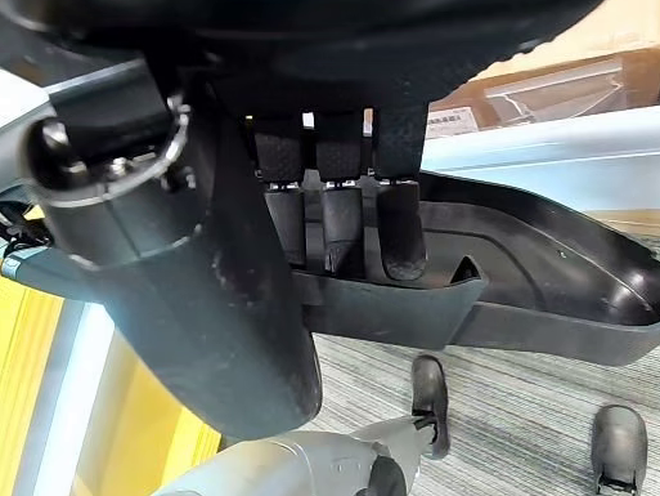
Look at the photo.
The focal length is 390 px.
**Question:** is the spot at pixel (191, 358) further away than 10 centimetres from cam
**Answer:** No

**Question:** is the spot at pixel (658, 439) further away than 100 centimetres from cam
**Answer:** No

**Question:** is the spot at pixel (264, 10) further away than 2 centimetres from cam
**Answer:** Yes

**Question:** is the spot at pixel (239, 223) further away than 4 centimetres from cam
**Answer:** Yes

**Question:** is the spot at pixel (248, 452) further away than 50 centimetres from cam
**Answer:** No

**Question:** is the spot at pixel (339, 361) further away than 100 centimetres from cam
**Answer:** No

